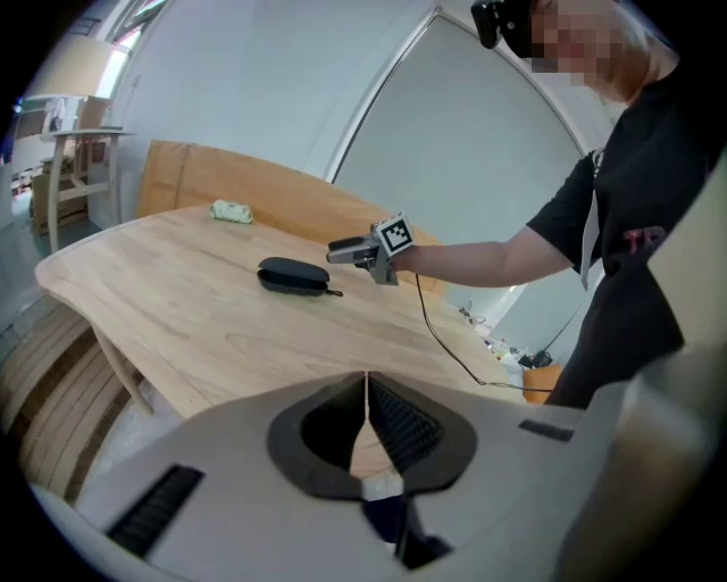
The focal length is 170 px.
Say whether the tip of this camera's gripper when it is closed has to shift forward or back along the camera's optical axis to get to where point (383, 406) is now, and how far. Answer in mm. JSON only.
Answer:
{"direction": "back", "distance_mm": 25}

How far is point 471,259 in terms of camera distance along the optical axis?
322 millimetres

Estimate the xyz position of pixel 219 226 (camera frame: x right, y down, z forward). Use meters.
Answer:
(-0.503, -0.221, 0.473)

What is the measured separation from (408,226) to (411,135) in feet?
2.74

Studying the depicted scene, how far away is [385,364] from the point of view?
349mm

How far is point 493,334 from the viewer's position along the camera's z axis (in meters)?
1.42

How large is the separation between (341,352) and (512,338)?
2.10 metres

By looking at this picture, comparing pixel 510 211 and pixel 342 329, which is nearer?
pixel 342 329

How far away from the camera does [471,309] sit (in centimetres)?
129.1

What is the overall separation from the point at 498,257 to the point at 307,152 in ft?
2.69

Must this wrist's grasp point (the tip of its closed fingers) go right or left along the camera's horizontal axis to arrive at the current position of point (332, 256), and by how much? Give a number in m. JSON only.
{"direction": "left", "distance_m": 0.074}

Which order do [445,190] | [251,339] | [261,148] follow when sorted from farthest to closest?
[445,190] > [261,148] > [251,339]

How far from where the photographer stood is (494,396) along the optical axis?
1.354ft

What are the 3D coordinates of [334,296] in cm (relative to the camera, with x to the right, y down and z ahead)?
(-8.3, 1.7, 47.7)

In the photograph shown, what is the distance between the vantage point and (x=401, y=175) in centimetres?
83.1

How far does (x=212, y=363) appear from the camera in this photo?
7.17 inches

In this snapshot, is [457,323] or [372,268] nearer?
[372,268]

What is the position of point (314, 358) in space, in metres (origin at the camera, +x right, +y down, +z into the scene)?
(-0.087, 0.120, 0.281)

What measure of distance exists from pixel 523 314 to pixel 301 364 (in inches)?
80.73

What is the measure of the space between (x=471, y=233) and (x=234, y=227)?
1.31 m

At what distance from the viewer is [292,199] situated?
2.199 ft

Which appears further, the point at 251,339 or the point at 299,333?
the point at 299,333

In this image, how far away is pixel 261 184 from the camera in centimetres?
62.1

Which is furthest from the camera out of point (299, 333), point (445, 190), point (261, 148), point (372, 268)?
point (445, 190)

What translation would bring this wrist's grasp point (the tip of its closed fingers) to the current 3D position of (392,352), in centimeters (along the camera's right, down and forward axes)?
(5.9, 9.6, 27.9)

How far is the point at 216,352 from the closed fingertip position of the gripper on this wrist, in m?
0.24

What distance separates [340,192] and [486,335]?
1.67m
